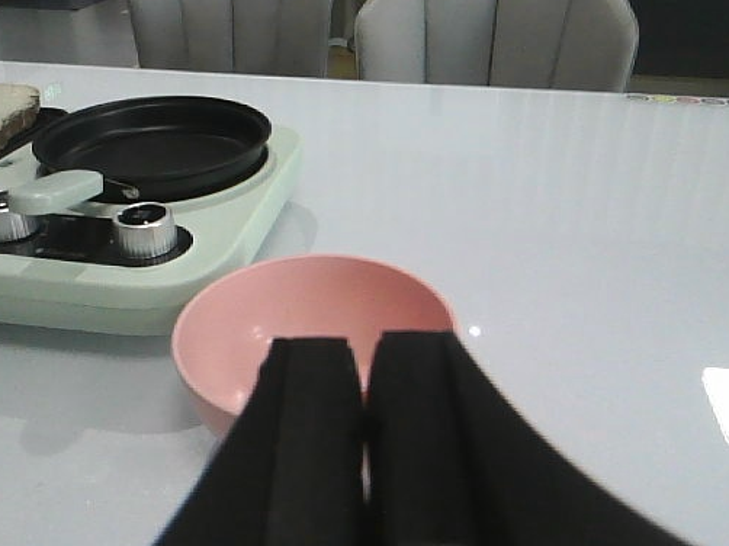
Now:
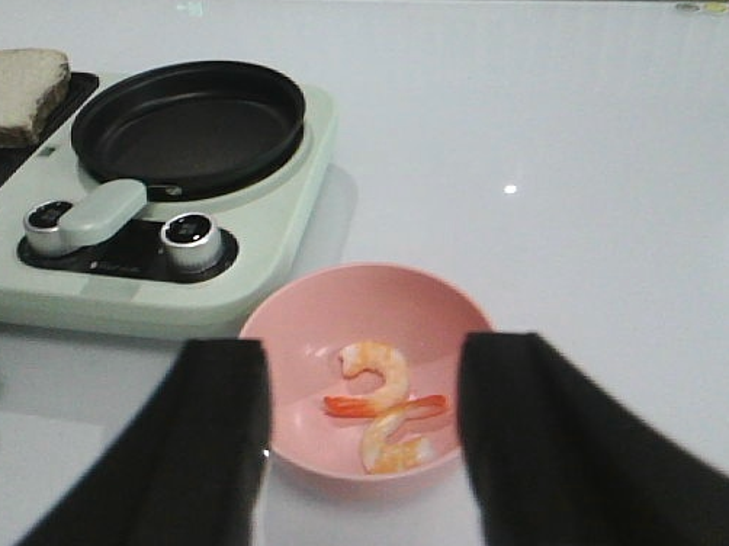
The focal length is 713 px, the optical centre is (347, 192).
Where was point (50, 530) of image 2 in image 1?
on the gripper
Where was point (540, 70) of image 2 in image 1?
[501, 137]
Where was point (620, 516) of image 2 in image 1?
on the gripper
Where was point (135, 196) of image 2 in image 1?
[91, 181]
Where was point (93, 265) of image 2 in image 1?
[39, 250]
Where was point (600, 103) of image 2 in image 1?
[558, 164]
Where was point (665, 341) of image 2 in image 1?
[627, 355]
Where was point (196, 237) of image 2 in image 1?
[149, 221]
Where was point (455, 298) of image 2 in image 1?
[412, 286]
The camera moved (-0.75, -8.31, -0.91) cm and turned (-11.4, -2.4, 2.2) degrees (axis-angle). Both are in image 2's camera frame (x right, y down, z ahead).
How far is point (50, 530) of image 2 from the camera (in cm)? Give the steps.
Match in image 1: it moves with the camera, so can't triangulate
Depth by eye ≈ 7.0 cm
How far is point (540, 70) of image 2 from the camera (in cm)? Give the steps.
Match in image 1: (501, 137)
Lens distortion: small
With the camera's turn undone = (501, 137) rotated by (11.4, 2.4, -2.2) degrees = (534, -18)
Shift in y = -18 − 70 = -88 px
Pixels from centre = -18 − 192 = -210 px
Depth = (focal length × move down − pixels from centre × move ahead) / shift = (713 × (-8.31) − (-210) × (-0.91)) / (-88) = (-5925.03 − 191.1) / (-88) = -6116.13 / (-88) = 69.5 cm
